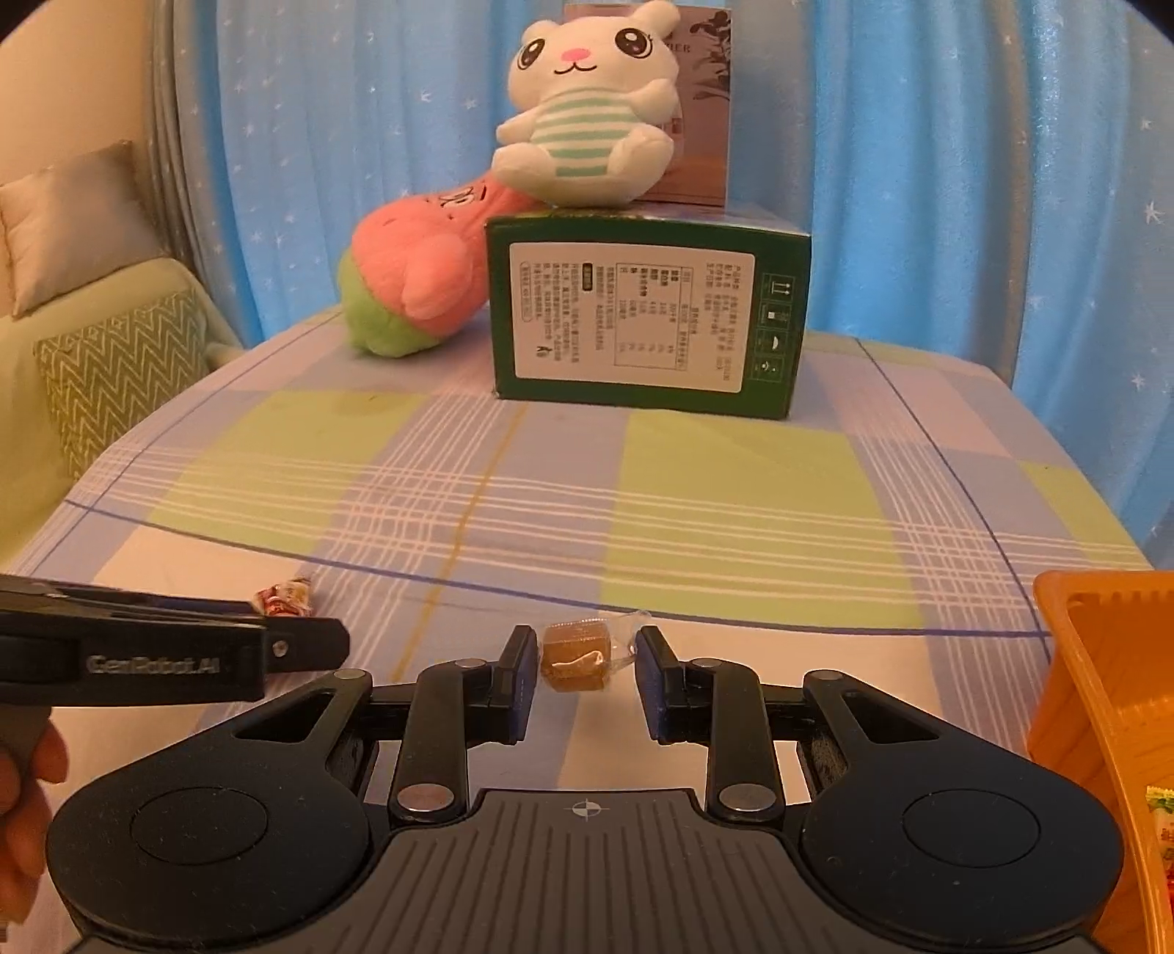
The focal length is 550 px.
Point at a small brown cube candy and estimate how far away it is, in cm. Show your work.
Pixel: (577, 650)
Opposite edges: (574, 622), (578, 691)
Apparent size = sqrt((578 - 574)**2 + (691 - 622)**2) = 69 px
Physical size ~ 1.8 cm
Depth = focal length * physical size / apparent size = 550 * 1.8 / 69 = 14.3 cm
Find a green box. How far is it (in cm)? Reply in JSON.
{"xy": [637, 306], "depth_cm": 32.7}
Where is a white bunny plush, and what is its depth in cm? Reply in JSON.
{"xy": [593, 84], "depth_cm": 28.1}
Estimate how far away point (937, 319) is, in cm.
53.6
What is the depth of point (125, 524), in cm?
27.1
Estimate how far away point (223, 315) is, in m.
1.11
